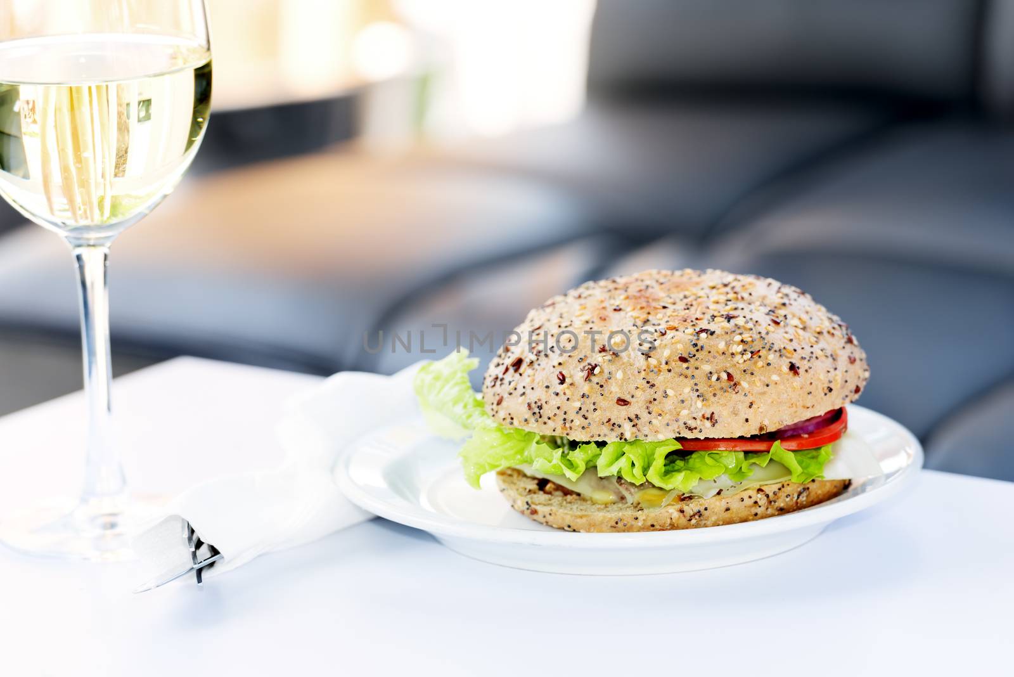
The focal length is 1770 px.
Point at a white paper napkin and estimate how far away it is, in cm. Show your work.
Position in the image: (287, 485)
Opposite edges: (147, 575), (417, 368)
Apparent size = sqrt((417 - 147)**2 + (575 - 368)**2) = 340 px
True size ~ 11.4 cm
Depth = focal length * true size / apparent size = 1770 * 11.4 / 340 = 59.3 cm
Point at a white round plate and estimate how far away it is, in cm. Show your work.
Position in the image: (525, 543)
Opposite edges: (343, 490), (907, 482)
Apparent size = sqrt((907 - 343)**2 + (490 - 482)**2) = 564 px
True size ~ 18.1 cm
Depth = focal length * true size / apparent size = 1770 * 18.1 / 564 = 56.8 cm
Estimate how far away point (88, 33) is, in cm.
54.2
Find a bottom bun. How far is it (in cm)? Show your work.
Position in the image: (658, 520)
Opposite edges: (512, 505), (847, 487)
Apparent size = sqrt((847 - 512)**2 + (505 - 487)**2) = 335 px
True size ~ 10.9 cm
Depth = focal length * true size / apparent size = 1770 * 10.9 / 335 = 57.6 cm
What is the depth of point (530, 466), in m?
0.595
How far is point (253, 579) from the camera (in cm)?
57.0
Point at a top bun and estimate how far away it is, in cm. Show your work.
Position in the image: (674, 361)
Opposite edges: (486, 373), (860, 348)
Apparent size = sqrt((860 - 486)**2 + (373 - 348)**2) = 375 px
True size ~ 12.4 cm
Depth = focal length * true size / apparent size = 1770 * 12.4 / 375 = 58.5 cm
